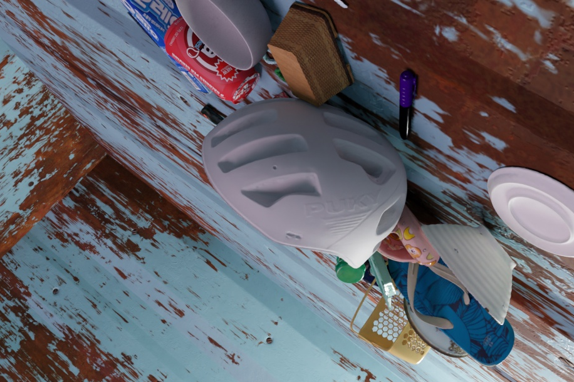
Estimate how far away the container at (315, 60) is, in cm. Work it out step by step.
Opposite edges: (291, 5), (335, 94)
Physical size across the view: about 12.2 cm
Size in pixels = sqrt((335 - 291)^2 + (94 - 5)^2) = 99 px
Focal length: about 570 px
Depth = focal length * physical size / size in pixels = 570 * 12.2 / 99 = 70.2 cm
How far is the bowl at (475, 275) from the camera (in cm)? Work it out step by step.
Opposite edges: (422, 225), (504, 322)
Physical size across the view: about 17.8 cm
Size in pixels = sqrt((504 - 422)^2 + (322 - 225)^2) = 127 px
Depth = focal length * physical size / size in pixels = 570 * 17.8 / 127 = 79.9 cm
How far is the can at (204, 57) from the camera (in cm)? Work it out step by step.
Opposite edges: (165, 34), (250, 92)
Physical size across the view: about 16.2 cm
Size in pixels = sqrt((250 - 165)^2 + (92 - 34)^2) = 103 px
Depth = focal length * physical size / size in pixels = 570 * 16.2 / 103 = 89.7 cm
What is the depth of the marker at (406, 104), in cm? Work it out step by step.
Opposite edges: (409, 68), (405, 139)
Physical size across the view: about 8.6 cm
Size in pixels = sqrt((409 - 405)^2 + (139 - 68)^2) = 71 px
Depth = focal length * physical size / size in pixels = 570 * 8.6 / 71 = 69.0 cm
